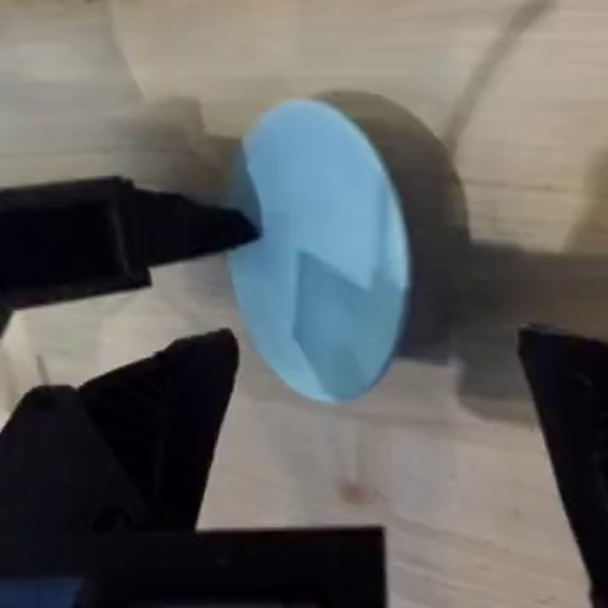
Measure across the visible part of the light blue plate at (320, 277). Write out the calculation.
Physical size ~ 11.5 cm
Edges: (308, 102), (329, 400)
Apparent size = sqrt((329 - 308)**2 + (400 - 102)**2) = 299 px
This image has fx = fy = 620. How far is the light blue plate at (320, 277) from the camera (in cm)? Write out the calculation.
Depth = focal length * physical size / apparent size = 620 * 11.5 / 299 = 23.8 cm
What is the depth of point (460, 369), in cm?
25.3
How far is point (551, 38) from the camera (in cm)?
20.6
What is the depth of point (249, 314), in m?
0.274
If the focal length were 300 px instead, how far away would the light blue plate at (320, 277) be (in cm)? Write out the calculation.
Depth = focal length * physical size / apparent size = 300 * 11.5 / 299 = 11.5 cm
